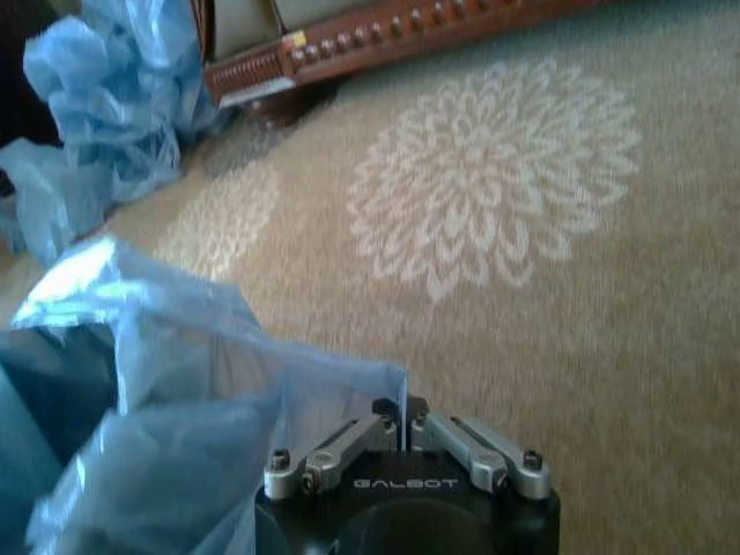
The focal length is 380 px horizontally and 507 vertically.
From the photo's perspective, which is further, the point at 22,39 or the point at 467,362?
the point at 22,39

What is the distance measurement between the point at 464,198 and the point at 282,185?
408mm

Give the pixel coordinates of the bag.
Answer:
[152, 394]

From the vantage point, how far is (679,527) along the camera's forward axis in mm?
279

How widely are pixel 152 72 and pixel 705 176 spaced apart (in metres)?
1.19

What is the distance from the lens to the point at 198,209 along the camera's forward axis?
0.89 meters

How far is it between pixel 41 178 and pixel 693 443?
1386 millimetres

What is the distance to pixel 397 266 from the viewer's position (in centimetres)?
53.9

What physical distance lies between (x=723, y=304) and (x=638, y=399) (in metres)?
0.11

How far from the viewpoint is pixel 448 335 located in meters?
0.44

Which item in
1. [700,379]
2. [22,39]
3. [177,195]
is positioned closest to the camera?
[700,379]

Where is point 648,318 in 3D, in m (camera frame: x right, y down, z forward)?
(0.270, 0.025, 0.369)

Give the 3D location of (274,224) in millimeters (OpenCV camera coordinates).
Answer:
(-191, -87, 724)

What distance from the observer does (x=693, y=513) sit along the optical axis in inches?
11.04

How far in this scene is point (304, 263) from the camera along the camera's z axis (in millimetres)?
624

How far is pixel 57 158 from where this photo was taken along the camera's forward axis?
1.02 m

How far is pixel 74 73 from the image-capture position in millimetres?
972

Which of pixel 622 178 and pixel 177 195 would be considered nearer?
pixel 622 178
